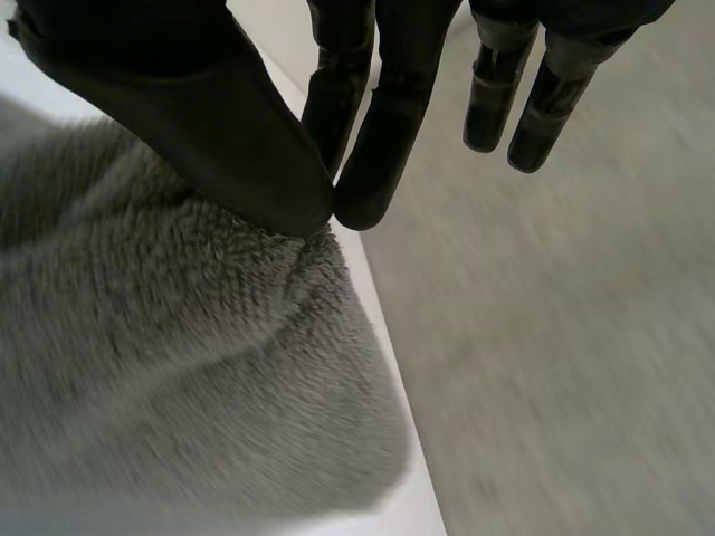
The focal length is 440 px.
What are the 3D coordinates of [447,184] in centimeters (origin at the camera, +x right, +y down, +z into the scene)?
(16.1, -13.6, 75.5)

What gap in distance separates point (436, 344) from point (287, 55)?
1.944ft

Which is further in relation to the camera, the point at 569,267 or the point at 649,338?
the point at 569,267

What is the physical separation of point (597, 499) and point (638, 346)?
19.1 centimetres

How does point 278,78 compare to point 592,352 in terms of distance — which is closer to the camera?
point 592,352

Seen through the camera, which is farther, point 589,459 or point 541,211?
point 541,211

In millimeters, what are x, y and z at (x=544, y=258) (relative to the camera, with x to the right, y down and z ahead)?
(276, -8, 635)

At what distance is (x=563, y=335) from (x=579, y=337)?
0.063 ft

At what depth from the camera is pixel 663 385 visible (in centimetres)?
51.9

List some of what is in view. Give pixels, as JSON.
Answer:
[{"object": "fluffy towel", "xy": [169, 379]}]

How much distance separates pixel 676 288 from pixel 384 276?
1.343ft

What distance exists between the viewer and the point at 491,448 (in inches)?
23.20

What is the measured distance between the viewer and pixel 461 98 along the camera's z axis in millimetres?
799

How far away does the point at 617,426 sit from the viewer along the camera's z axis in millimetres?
529

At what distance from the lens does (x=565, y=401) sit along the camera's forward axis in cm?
56.4

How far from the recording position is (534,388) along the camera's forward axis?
588 mm

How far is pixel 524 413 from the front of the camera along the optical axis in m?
0.584

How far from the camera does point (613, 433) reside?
1.732 ft
